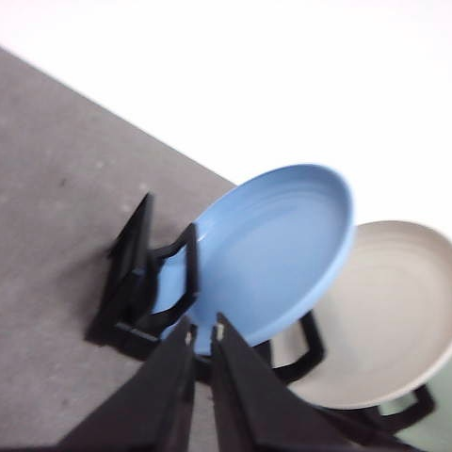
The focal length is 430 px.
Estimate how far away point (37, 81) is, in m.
0.641
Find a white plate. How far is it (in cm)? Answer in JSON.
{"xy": [394, 315], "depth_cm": 39.8}
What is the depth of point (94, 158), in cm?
56.3
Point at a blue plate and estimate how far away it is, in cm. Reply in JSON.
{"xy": [277, 235], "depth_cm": 39.4}
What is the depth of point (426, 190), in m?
0.823
